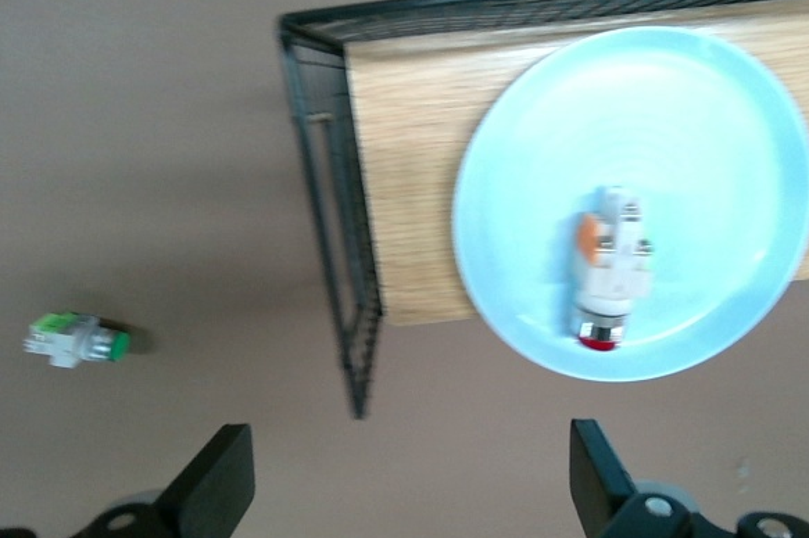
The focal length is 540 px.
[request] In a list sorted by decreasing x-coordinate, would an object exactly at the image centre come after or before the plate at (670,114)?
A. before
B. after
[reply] B
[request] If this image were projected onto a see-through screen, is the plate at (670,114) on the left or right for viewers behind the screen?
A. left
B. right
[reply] A
